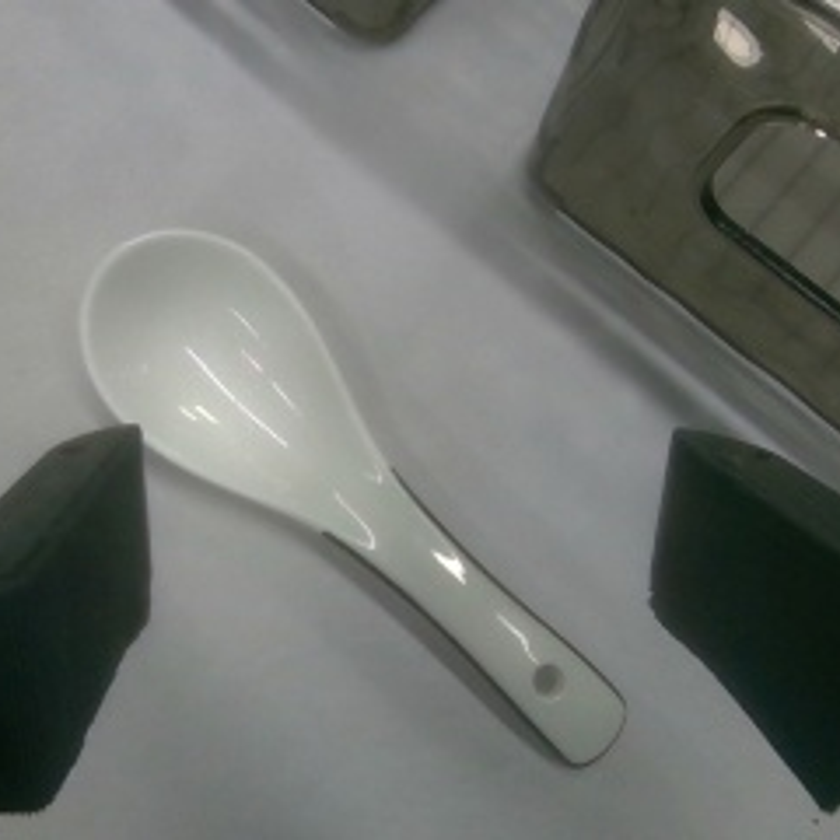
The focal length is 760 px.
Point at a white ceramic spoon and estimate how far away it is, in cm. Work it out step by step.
Location: (292, 435)
Endpoints: (109, 258), (604, 753)
Size in pixels = √((604 - 109)² + (753 - 258)²) = 700 px
True size ≈ 13.6 cm
Distance = focal length × true size / size in pixels = 760 × 13.6 / 700 = 14.8 cm
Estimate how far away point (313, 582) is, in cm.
15.7
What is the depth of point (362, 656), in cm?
15.5
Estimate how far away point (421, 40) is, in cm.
18.3
